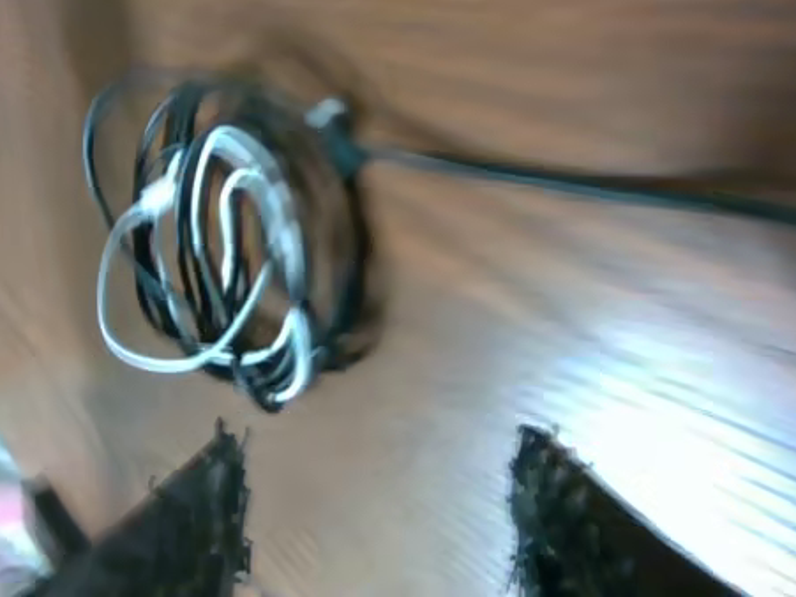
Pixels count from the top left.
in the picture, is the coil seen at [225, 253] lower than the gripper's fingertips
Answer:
no
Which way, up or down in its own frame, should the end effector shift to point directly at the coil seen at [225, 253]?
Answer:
down
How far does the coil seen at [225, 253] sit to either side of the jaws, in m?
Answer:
0.069m left
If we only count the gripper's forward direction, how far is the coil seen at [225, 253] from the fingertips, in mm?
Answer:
177mm
